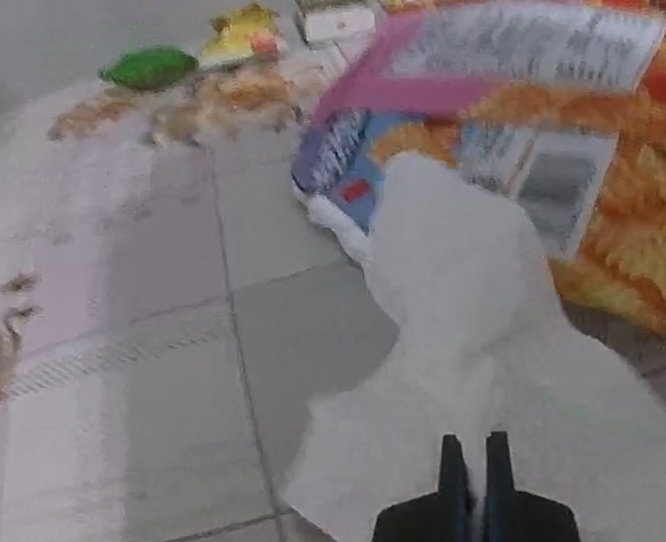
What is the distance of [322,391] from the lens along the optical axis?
0.632 ft

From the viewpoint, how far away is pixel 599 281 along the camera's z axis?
16.5 centimetres

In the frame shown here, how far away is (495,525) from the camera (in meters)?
0.086

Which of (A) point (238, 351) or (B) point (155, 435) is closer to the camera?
(B) point (155, 435)

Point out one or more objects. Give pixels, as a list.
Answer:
- orange snack bag (620, 143)

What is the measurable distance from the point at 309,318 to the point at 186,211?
0.108 metres

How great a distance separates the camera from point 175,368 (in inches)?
8.39

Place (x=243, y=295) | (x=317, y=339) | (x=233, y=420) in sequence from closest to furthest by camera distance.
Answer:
1. (x=233, y=420)
2. (x=317, y=339)
3. (x=243, y=295)

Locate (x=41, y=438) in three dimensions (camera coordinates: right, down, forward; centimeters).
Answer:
(-11.0, 5.8, 19.8)

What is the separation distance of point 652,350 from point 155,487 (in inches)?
6.56

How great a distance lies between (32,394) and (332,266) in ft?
0.434

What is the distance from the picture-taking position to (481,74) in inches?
8.41

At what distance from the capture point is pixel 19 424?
8.08 inches

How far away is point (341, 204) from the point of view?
0.244 meters

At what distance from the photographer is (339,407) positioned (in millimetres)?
182

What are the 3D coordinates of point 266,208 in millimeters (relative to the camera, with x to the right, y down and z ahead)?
(-32, -29, 281)

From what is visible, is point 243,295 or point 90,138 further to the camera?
point 90,138

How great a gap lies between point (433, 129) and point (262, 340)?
100mm
